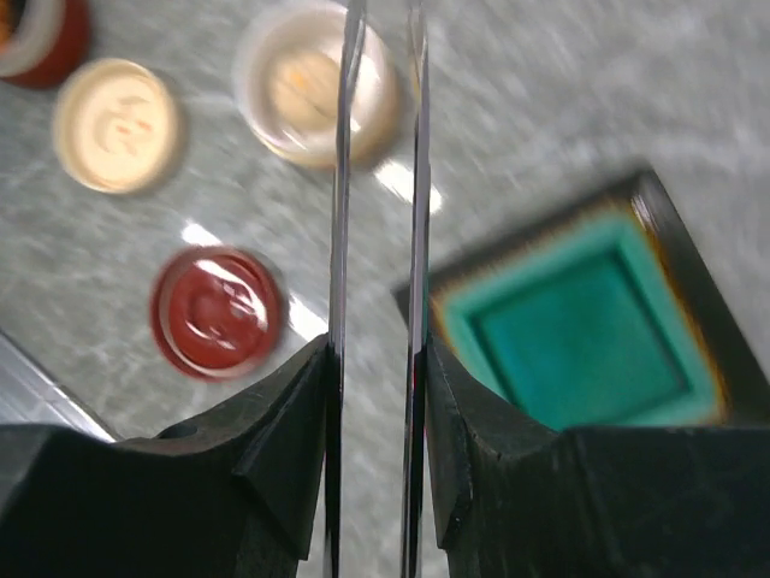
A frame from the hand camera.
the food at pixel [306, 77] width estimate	0.054 m
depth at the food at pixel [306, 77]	0.350 m
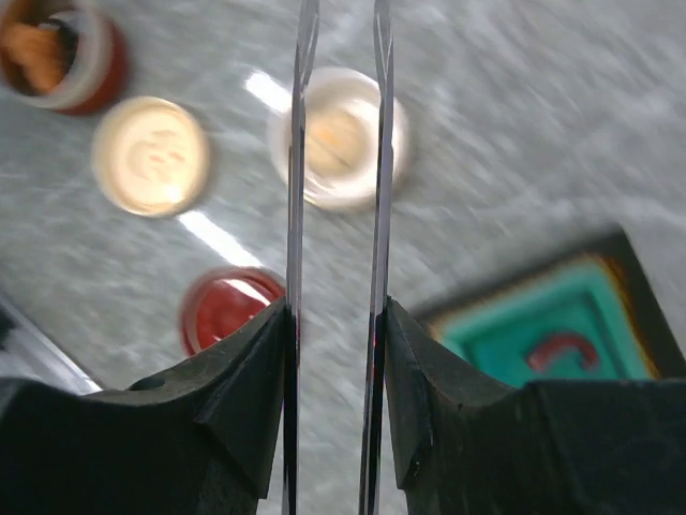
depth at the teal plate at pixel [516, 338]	0.377 m
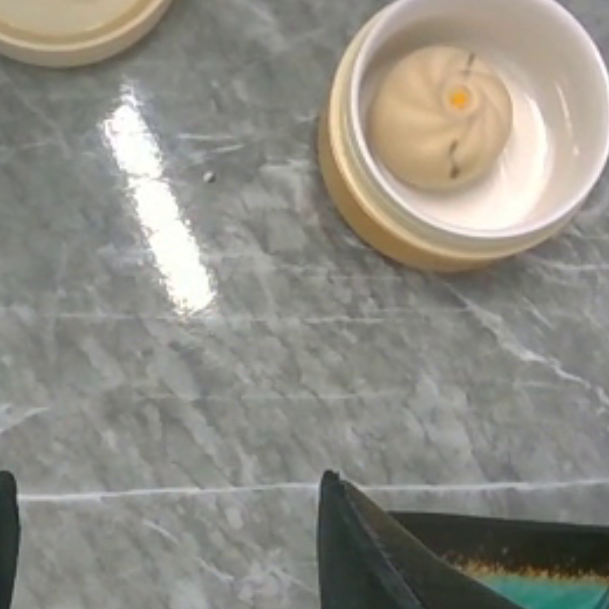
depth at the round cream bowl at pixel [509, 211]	0.394 m
